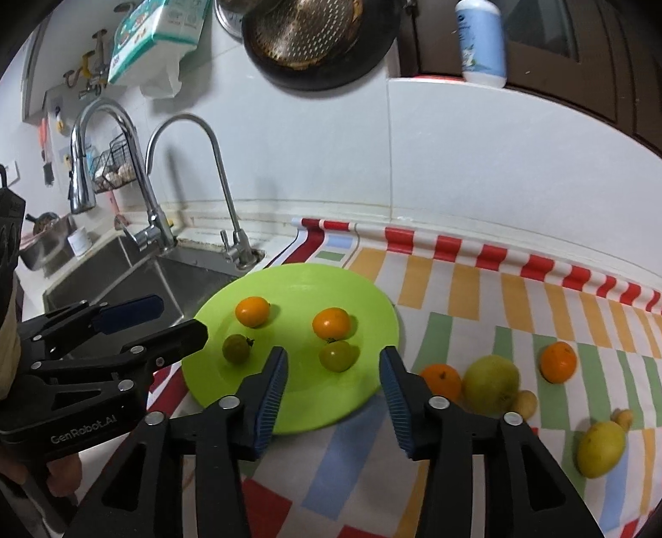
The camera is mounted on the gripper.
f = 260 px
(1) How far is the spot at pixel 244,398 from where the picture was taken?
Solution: 7.8 centimetres.
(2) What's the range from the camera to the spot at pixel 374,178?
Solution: 35.3 centimetres.
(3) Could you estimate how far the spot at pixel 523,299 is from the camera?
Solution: 26.3 centimetres.
